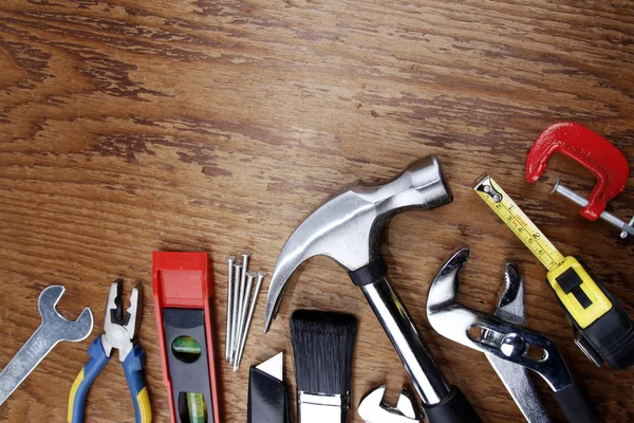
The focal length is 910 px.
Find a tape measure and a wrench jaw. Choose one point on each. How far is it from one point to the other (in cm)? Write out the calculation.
Tape measure: pixel (551, 257), depth ≈ 61.0 cm
Wrench jaw: pixel (446, 301), depth ≈ 61.8 cm
Difference across the image ≈ 7.5 cm
Depth difference = 61.8 − 61.0 = 0.8 cm
Straight-line distance = √(difference across the image² + depth difference²) = √(7.5² + 0.8²) = 7.5 cm
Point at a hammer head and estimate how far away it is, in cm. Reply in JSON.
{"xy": [355, 223], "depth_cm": 60.0}
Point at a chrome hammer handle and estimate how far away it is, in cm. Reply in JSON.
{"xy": [407, 341], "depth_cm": 61.4}
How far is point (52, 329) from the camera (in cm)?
68.1
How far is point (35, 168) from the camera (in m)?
0.67
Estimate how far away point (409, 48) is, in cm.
61.3
